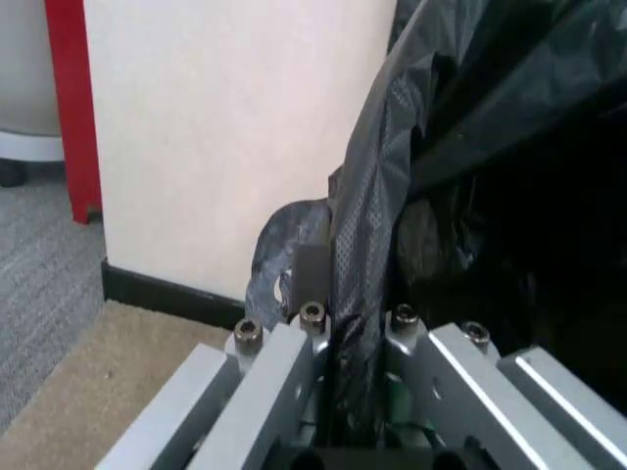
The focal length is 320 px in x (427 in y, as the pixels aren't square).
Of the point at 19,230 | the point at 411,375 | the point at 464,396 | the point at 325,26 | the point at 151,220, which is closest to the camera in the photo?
the point at 464,396

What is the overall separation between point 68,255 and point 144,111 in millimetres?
356

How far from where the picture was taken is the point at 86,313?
0.558 meters

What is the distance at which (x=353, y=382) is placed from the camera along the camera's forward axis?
9.1 centimetres

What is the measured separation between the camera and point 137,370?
50.2 cm

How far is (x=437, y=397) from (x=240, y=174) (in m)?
0.443

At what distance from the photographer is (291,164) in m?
0.477

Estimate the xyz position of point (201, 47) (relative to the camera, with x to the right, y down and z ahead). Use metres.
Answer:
(-0.147, -0.191, 0.424)

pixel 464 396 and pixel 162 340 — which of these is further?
pixel 162 340

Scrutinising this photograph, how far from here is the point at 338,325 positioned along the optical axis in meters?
0.093

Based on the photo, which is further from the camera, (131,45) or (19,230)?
(19,230)

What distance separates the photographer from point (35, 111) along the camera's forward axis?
2.307ft

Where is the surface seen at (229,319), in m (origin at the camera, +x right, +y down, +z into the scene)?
(-0.149, 0.114, 0.585)

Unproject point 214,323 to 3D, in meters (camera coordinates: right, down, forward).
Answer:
(-0.179, 0.120, 0.590)

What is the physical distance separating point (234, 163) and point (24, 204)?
23.08 inches

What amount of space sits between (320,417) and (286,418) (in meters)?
0.024

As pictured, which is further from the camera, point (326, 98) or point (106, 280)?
point (106, 280)

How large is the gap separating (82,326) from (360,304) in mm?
608

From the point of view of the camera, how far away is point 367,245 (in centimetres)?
9.3

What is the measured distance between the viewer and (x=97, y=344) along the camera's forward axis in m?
0.519

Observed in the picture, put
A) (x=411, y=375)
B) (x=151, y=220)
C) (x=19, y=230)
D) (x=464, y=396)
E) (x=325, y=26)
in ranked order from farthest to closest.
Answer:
(x=19, y=230) > (x=151, y=220) > (x=325, y=26) > (x=411, y=375) > (x=464, y=396)

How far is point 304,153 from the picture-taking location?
1.536ft
